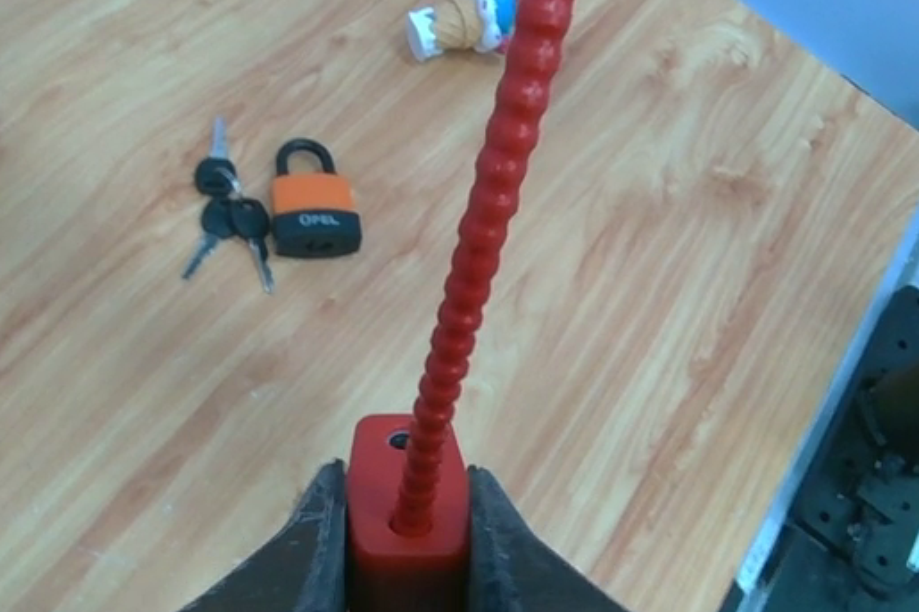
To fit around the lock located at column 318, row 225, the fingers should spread 4.2 cm.
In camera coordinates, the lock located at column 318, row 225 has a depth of 39.8 cm.
